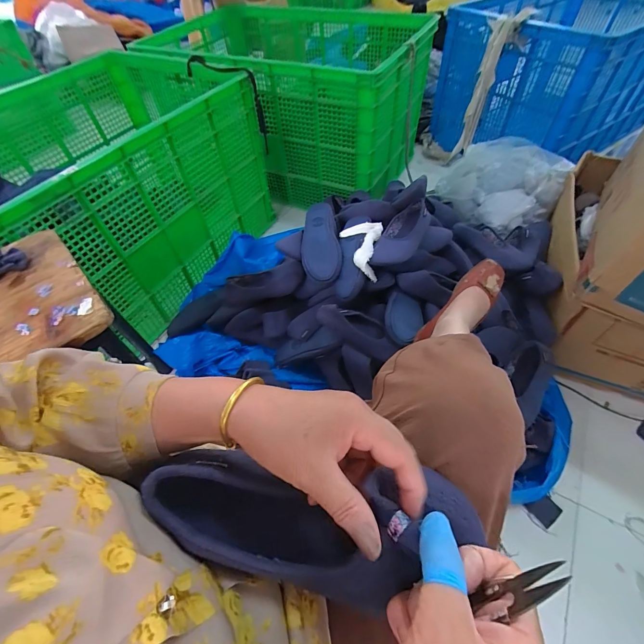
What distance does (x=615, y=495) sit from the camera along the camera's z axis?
758 millimetres

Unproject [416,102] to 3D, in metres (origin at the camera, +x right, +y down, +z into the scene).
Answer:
(0.421, -0.979, 1.462)

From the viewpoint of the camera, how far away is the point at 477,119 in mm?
1483

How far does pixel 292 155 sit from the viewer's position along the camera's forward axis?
1.321 meters

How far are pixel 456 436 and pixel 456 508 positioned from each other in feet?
0.163

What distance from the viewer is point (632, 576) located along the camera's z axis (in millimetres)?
669

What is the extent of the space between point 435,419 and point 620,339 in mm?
744

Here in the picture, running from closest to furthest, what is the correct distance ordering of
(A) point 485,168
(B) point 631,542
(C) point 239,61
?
1. (B) point 631,542
2. (C) point 239,61
3. (A) point 485,168

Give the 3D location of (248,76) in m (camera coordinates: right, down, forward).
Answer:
(-0.232, -0.773, 1.032)

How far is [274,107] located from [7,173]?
0.929 metres

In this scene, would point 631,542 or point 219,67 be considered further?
point 219,67

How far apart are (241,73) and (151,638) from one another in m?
1.275

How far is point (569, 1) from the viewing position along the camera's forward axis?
5.826 feet

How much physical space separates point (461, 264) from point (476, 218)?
1.327 feet

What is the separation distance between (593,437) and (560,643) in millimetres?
448

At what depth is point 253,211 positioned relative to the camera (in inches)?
52.40

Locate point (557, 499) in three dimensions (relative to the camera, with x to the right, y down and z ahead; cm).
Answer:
(54.3, 41.0, 75.6)

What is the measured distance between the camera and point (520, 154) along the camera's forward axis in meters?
1.231

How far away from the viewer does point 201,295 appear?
1.133 meters

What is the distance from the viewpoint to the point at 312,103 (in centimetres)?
111.4

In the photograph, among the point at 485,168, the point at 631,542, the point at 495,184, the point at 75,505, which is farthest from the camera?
the point at 485,168

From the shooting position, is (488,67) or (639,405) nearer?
(639,405)

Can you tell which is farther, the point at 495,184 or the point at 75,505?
the point at 495,184
